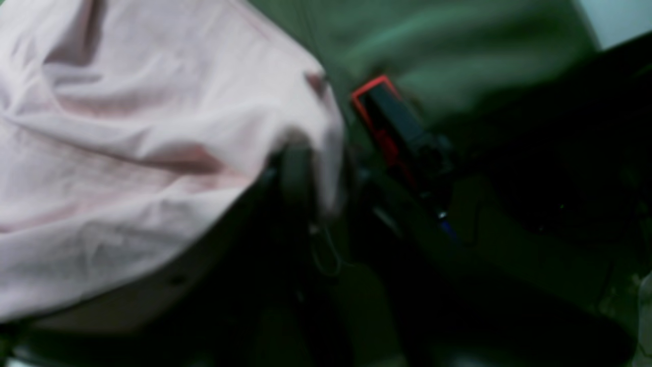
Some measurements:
Question: What's the depth to the point at (470, 41)? In inches, please.
Answer: 7.4

Question: Which is nearer in depth, the point at (560, 57) or the point at (85, 20)?
Answer: point at (560, 57)

Question: Quick check: how far is the red-and-black clamp at (389, 123) from the point at (85, 20)? In inches, please.
Answer: 9.8

Question: Checking: how far is the point at (455, 29) from my camera right now? In inches, please.
Answer: 7.5

